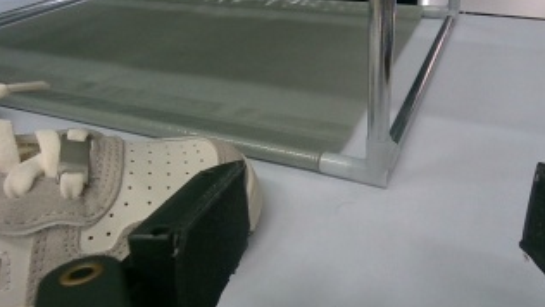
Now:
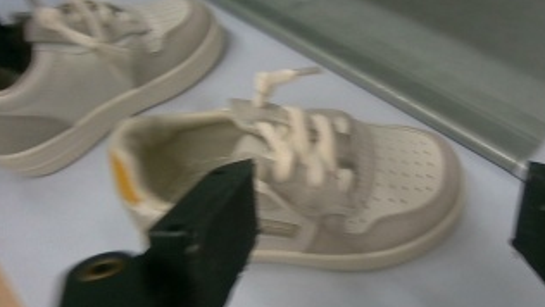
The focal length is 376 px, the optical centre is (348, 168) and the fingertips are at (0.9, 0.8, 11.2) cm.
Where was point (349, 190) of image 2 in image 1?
[79, 196]
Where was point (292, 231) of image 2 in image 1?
out of view
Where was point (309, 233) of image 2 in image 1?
[23, 268]
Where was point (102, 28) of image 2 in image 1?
out of view
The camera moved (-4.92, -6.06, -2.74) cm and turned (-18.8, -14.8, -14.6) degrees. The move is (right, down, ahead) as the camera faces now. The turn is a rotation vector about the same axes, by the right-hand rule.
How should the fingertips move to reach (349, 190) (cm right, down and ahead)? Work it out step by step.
Match in image 1: (79, 196)
Lens distortion: small
With the camera's turn undone = (79, 196) rotated by (18.8, 14.8, 14.6) degrees = (211, 23)
Parallax in y = 23 - 190 = -167 px
Pixels from centre = 23 - 168 = -145 px
Depth = (focal length × move down - pixels from centre × move ahead) / parallax = (376 × (-6.06) - (-145) × (-2.74)) / (-167) = (-2278.56 - 397.3) / (-167) = -2675.86 / (-167) = 16.0 cm
Right of the camera = (x - centre x) × depth / focal length = (349 - 348) × 16.0 / 376 = 0.0 cm
Down from the camera = (y - centre y) × depth / focal length = (190 - 168) × 16.0 / 376 = 0.9 cm
From the fingertips = (right, down, depth) - fingertips = (0.0, 0.9, 16.0) - (0.9, 0.8, 11.2) = (-0.9, 0.1, 4.8) cm
Between the fingers? no
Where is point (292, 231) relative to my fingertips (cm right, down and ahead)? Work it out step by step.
Match in image 1: out of view, so can't triangulate
Depth ≈ 16.0 cm
Right of the camera = (x - centre x) × depth / focal length = (292 - 348) × 16.0 / 376 = -2.4 cm
Down from the camera = (y - centre y) × depth / focal length = (231 - 168) × 16.0 / 376 = 2.7 cm
From the fingertips = (right, down, depth) - fingertips = (-2.4, 2.7, 16.0) - (0.9, 0.8, 11.2) = (-3.3, 1.9, 4.8) cm
Between the fingers? no
